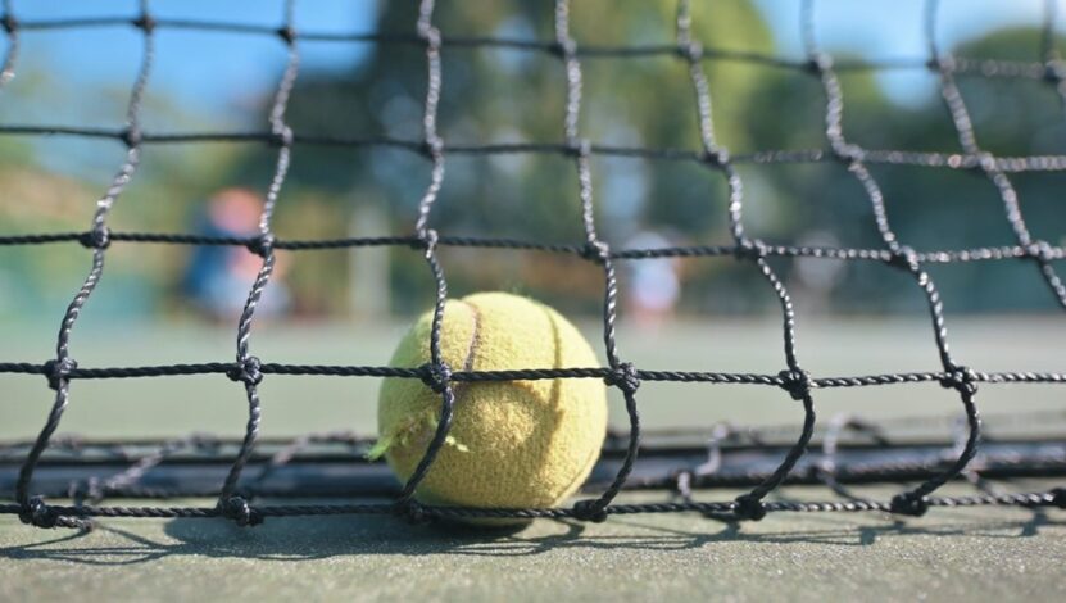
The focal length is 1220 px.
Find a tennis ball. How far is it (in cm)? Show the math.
Location: (497, 413)
Edge pixels: (371, 452), (599, 380)
Size in the image = √((599 - 371)² + (452 - 380)²) = 239 px
Real size ≈ 6.9 cm
Distance = focal length · real size / size in the image = 1220 · 6.9 / 239 = 35.2 cm
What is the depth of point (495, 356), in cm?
35.2
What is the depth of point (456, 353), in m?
0.353
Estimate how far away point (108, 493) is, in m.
0.379
